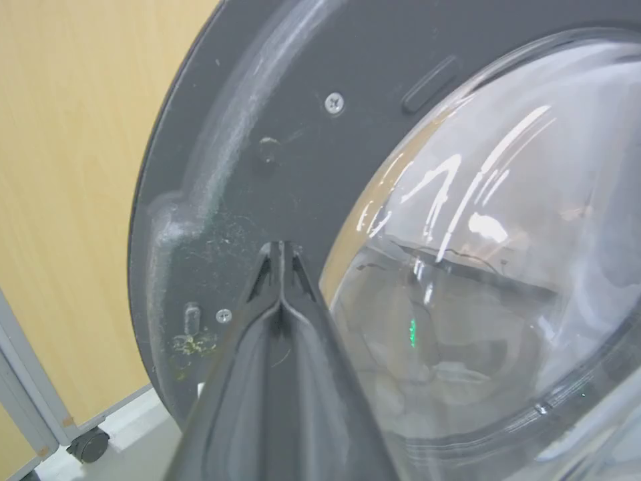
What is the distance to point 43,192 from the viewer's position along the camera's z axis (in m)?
0.427

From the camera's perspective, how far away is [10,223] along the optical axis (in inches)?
16.22

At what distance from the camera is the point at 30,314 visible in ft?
1.520

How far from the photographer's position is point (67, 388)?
1.720ft

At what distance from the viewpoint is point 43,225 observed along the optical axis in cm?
43.9

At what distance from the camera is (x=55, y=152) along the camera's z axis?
42.2 cm

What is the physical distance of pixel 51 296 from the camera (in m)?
0.474

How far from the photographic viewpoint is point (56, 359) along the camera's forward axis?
19.89 inches
